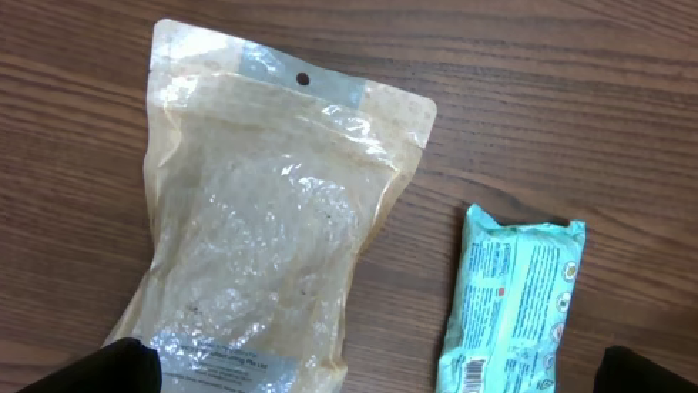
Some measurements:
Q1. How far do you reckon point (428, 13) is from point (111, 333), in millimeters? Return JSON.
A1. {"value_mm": 261}

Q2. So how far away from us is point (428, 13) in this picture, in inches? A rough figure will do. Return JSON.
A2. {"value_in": 11}

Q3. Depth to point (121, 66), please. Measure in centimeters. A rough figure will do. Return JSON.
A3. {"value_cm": 27}

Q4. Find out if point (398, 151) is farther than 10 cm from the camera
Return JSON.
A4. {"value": true}

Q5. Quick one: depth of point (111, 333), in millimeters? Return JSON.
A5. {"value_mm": 258}

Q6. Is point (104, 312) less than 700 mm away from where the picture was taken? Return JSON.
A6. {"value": true}

